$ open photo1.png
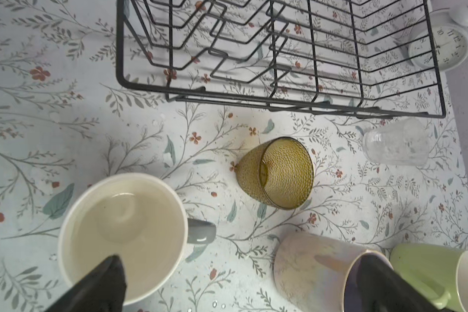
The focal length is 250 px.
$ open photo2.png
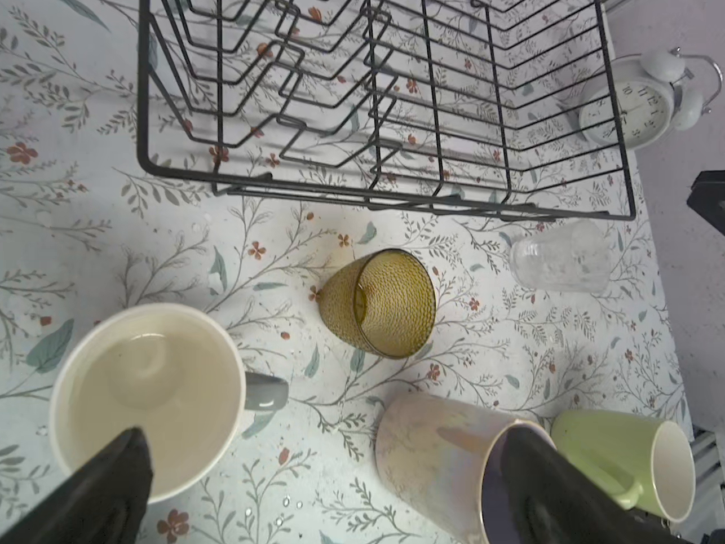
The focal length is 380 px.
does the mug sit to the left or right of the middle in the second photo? Right
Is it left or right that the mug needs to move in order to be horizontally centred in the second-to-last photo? Left
